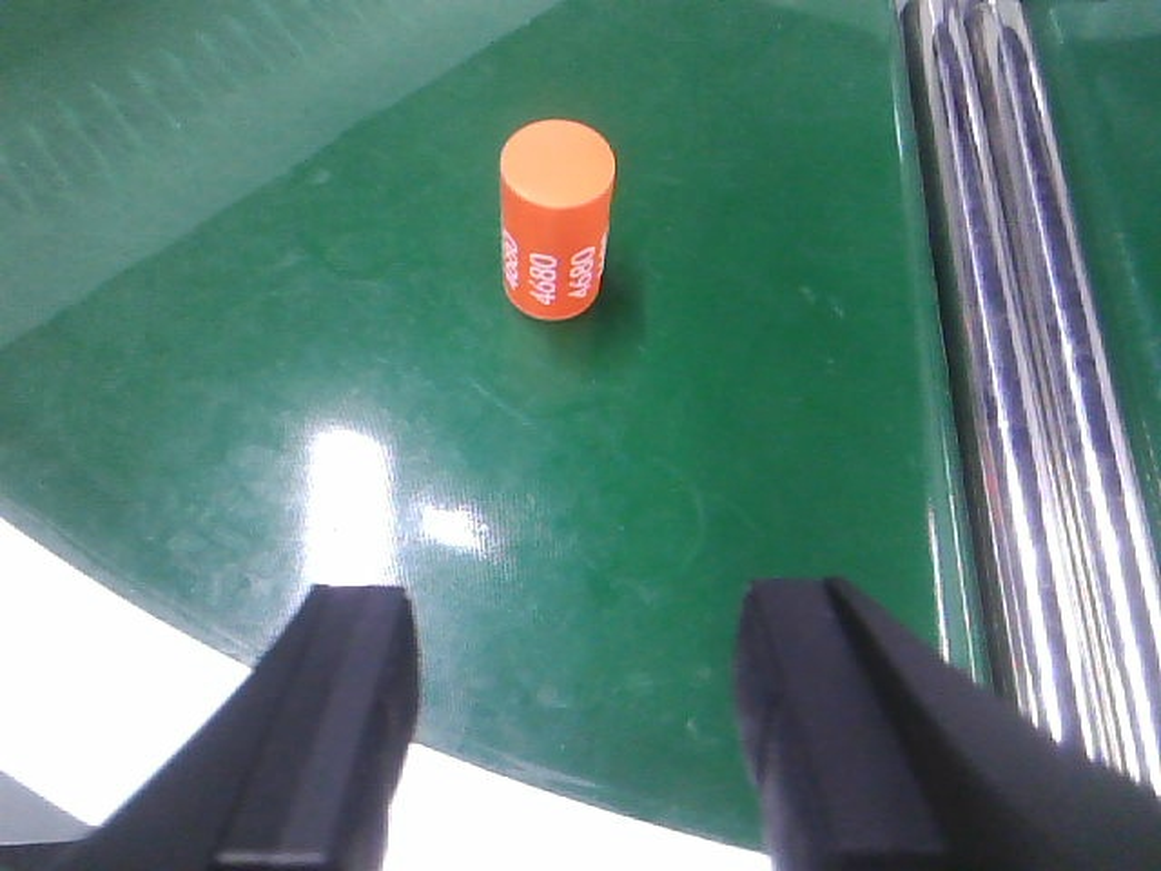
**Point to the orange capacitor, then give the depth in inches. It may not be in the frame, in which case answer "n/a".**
(554, 218), 13.5 in

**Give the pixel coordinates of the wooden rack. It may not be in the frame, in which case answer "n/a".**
n/a

